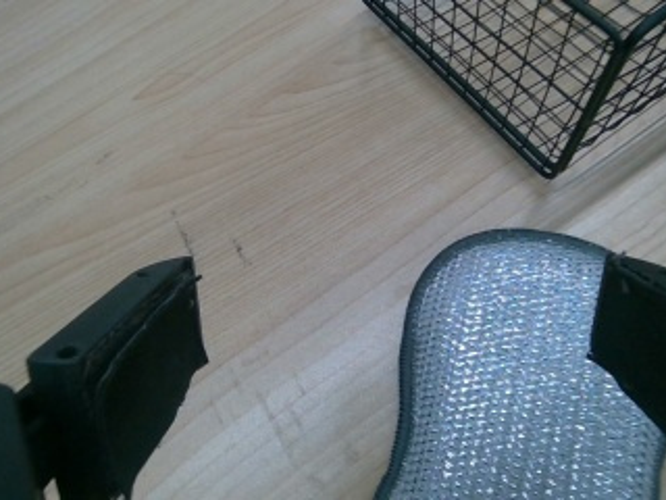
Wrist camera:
How far back from the lens is the spot at x=248, y=453? Answer in metres. The spot at x=248, y=453 sits about 0.179m away.
what is distance between the spot at x=431, y=348 and the spot at x=565, y=457
Answer in metres. That's roughly 0.057m.
Which is nearest the camera out of the spot at x=40, y=88 and the spot at x=408, y=194? Going with the spot at x=408, y=194.
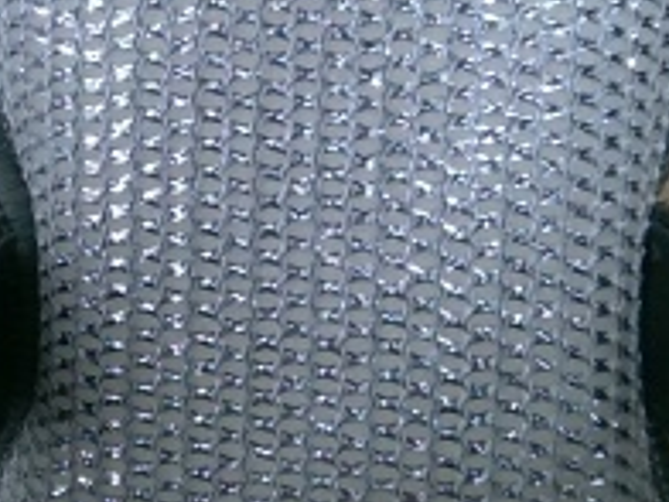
How far back from the lens is the spot at x=8, y=377? Answer in metres. The spot at x=8, y=377 sits about 0.081m away.
what is distance between the spot at x=302, y=483 and the spot at x=513, y=5
Answer in metres. That's roughly 0.056m.
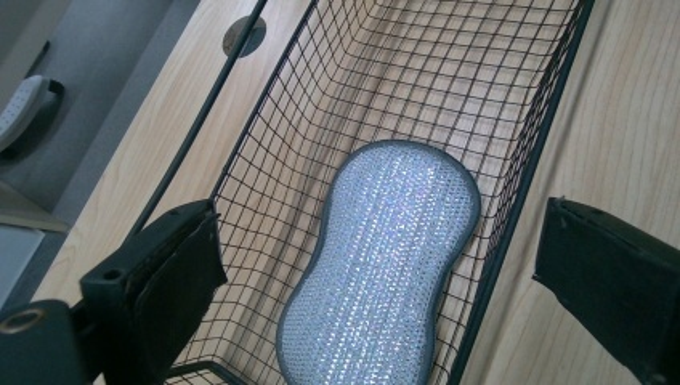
How far back from the lens is the spot at x=246, y=361? Answer in metres. The spot at x=246, y=361 sits about 0.244m away.
what is distance between the spot at x=453, y=117 and the spot at x=645, y=18
Answer in metres. That's roughly 0.130m.
